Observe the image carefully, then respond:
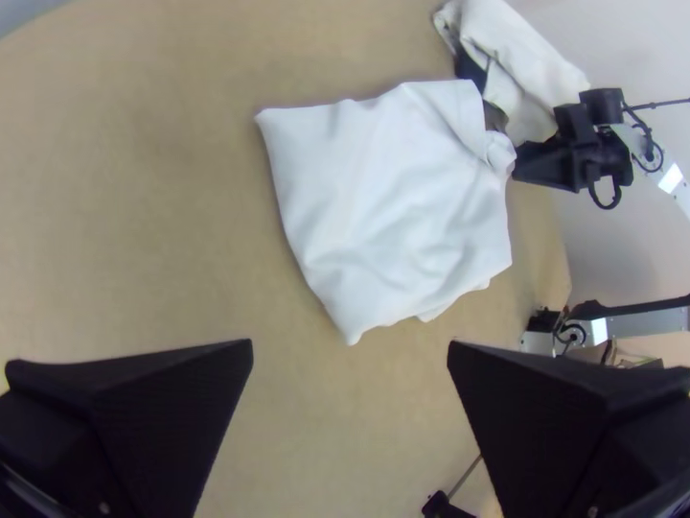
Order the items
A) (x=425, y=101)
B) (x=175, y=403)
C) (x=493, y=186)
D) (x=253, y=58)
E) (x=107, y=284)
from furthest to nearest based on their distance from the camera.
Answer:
(x=493, y=186)
(x=425, y=101)
(x=253, y=58)
(x=107, y=284)
(x=175, y=403)

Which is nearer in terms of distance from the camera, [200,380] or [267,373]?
[200,380]

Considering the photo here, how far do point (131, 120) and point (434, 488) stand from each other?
0.556 meters

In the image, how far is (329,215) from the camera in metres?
0.265

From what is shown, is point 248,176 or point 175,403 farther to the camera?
point 248,176

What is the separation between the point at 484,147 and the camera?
1.084 feet

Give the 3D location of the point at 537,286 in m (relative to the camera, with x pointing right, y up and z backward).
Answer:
(0.363, -0.050, -0.549)

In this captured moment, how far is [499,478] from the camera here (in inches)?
2.64

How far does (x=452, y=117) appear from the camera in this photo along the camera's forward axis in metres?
0.320

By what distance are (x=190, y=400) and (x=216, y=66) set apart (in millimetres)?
272

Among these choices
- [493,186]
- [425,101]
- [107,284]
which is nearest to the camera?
[107,284]

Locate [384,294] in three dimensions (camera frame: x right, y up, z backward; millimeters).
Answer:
(34, -31, -282)

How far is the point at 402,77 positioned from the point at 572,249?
2.604ft

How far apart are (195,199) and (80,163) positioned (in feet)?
0.326

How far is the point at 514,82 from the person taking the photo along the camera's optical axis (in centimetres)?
40.3

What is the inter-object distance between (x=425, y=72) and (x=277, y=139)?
0.872 ft

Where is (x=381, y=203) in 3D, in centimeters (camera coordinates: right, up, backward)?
(3.3, 4.9, -29.0)

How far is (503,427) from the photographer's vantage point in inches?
2.74

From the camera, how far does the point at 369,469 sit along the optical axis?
1.033ft

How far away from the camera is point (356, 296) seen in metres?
0.275

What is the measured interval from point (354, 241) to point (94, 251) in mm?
208

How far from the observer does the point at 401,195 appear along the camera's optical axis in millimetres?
298
